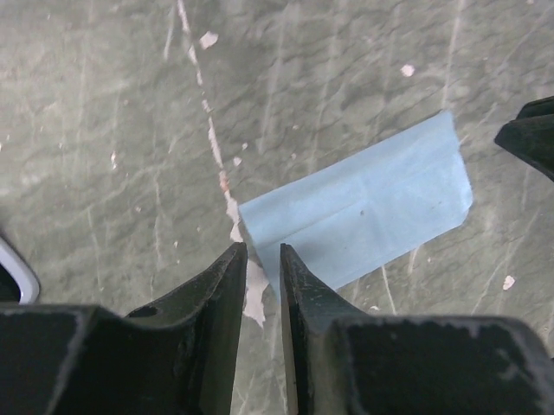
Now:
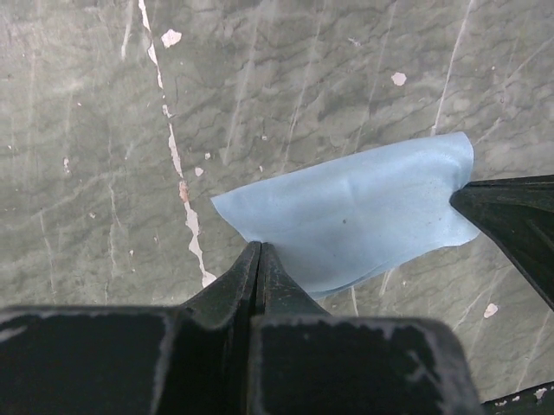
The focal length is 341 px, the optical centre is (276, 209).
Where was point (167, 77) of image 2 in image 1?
[206, 75]
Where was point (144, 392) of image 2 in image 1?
on the gripper
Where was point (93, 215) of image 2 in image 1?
[138, 209]
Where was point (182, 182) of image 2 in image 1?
[222, 172]
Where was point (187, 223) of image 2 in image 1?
[228, 212]
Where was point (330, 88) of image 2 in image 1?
[350, 80]
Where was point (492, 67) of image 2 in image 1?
[484, 58]
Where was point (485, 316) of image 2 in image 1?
[504, 288]
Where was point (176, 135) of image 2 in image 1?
[215, 128]
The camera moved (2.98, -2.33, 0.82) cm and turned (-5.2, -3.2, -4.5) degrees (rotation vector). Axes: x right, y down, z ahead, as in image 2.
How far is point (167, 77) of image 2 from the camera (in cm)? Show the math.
In image 1: (206, 75)
Lens distortion: small
Corrected for the turn = (206, 75) rotated by (5.2, 3.2, 4.5) degrees = (235, 35)
Shift in x = 235 - 167 = 68 px
Pixels from centre = 235 - 276 = -41 px
Depth = (focal length * move right - pixels from centre * move ahead) / shift = (341 * 2.98 - (-41) * 0.82) / 68 = (1016.18 - (-33.62)) / 68 = 1049.8 / 68 = 15.4 cm
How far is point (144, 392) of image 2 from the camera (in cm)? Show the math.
In image 1: it moves with the camera, so can't triangulate
Depth by eye ~ 2.9 cm
